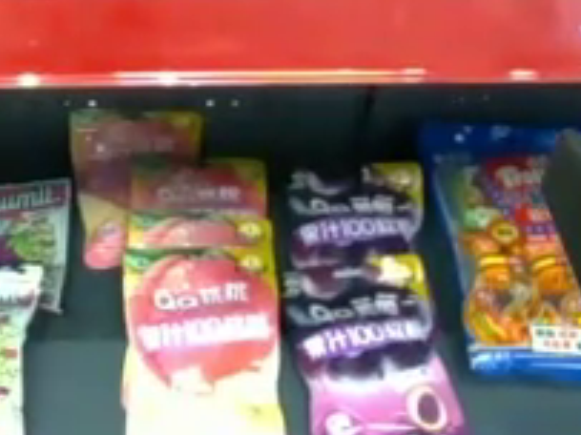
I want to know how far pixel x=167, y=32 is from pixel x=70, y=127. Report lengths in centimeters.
45.8 centimetres
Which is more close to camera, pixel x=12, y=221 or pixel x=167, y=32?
Pixel x=167, y=32
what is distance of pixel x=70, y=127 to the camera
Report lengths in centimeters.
76.3 centimetres
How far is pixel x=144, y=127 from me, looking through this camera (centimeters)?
78.1 centimetres
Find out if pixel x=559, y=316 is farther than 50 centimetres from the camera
Yep
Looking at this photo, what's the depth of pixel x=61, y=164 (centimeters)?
78.3 centimetres
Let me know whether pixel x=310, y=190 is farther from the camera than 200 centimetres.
Nope
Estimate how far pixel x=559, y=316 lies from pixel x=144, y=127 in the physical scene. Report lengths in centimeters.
35.0 centimetres
